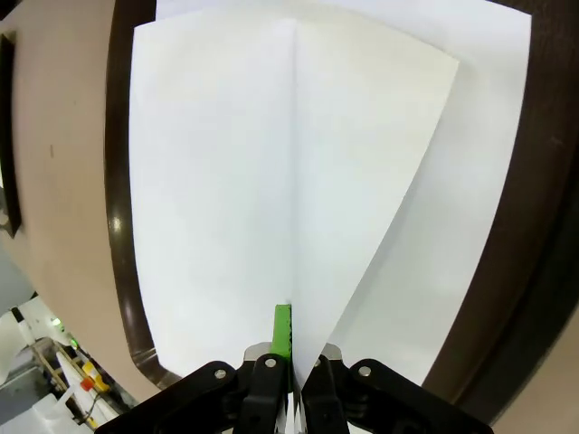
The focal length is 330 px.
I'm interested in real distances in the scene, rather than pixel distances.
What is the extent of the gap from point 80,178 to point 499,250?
360mm

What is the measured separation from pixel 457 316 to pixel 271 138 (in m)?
0.125

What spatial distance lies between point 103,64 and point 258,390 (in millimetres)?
277

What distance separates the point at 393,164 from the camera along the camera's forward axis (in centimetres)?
12.9

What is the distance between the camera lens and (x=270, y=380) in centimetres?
8.9

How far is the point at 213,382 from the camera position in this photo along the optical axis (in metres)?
0.087

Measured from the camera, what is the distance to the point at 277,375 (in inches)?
3.60

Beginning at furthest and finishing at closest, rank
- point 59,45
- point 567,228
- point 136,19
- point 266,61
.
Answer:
1. point 59,45
2. point 136,19
3. point 266,61
4. point 567,228

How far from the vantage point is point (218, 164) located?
168 millimetres

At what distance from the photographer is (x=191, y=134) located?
0.170 meters

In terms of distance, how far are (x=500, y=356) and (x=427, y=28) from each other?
15.9 centimetres

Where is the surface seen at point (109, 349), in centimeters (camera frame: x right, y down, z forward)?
(-26.0, 17.4, 39.0)

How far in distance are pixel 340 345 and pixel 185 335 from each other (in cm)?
13.2

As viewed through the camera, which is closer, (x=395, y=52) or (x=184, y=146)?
(x=395, y=52)

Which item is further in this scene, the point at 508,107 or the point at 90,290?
the point at 90,290

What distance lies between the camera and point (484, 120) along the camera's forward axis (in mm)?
114

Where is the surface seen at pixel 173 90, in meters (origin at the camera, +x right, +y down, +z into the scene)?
(-0.068, -0.077, 0.167)

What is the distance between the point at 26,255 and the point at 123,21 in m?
0.599

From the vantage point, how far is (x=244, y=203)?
6.64 inches

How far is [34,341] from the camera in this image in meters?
0.675

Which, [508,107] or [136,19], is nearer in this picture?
[508,107]

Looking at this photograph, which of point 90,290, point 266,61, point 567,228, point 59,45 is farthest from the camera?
point 90,290

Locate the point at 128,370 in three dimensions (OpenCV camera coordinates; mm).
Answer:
(-224, 196, 377)
